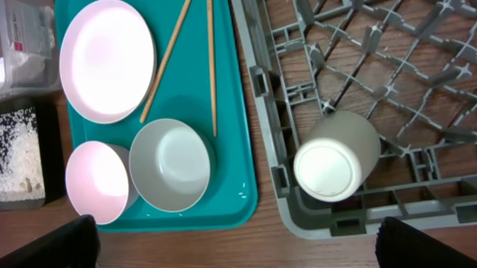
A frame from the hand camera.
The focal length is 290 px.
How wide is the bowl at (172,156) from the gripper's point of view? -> ~11.6 cm
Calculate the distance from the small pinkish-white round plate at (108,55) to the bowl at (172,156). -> ~19.1 cm
